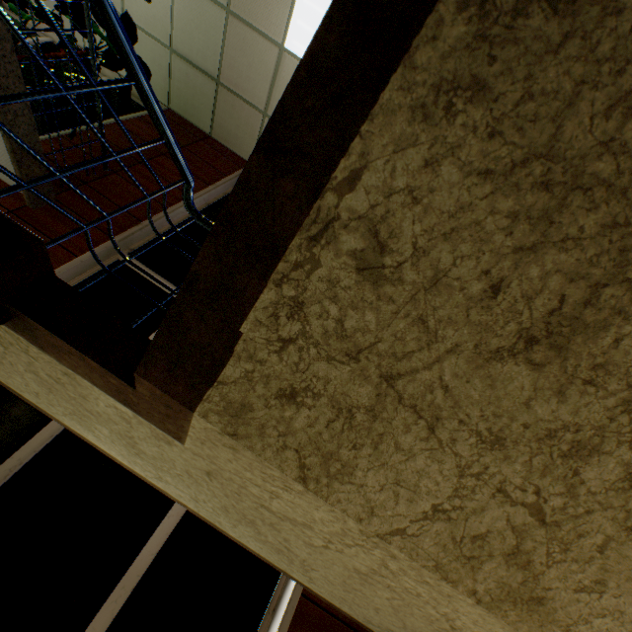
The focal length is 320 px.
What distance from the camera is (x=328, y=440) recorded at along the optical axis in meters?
1.07

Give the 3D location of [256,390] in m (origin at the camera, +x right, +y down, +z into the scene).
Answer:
(-0.20, 0.25, 1.07)

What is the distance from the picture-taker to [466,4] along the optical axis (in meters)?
0.76

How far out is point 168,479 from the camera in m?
2.26

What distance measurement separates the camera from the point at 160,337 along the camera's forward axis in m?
1.07

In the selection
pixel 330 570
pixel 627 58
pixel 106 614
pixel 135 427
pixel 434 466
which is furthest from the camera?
pixel 106 614

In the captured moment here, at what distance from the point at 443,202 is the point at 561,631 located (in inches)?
60.0

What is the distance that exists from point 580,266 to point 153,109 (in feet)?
5.56

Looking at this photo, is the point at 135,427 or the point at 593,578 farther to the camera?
the point at 135,427

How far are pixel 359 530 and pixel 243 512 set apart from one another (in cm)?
98

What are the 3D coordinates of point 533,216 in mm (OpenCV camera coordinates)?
(577, -263, 838)

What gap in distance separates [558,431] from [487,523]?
0.40 metres

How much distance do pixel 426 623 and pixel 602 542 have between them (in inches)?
46.4

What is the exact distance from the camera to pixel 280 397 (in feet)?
3.48

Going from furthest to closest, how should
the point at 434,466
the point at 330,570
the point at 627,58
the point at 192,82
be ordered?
1. the point at 192,82
2. the point at 330,570
3. the point at 434,466
4. the point at 627,58

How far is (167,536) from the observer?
2.80m

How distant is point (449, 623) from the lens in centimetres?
147

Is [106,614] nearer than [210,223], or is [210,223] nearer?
[210,223]

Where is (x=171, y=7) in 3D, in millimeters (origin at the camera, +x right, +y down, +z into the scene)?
(-2362, -5039, 5160)

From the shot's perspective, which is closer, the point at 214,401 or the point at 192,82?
the point at 214,401

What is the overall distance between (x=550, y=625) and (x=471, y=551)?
40cm

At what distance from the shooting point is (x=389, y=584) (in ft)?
4.86

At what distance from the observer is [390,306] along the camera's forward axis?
944 mm
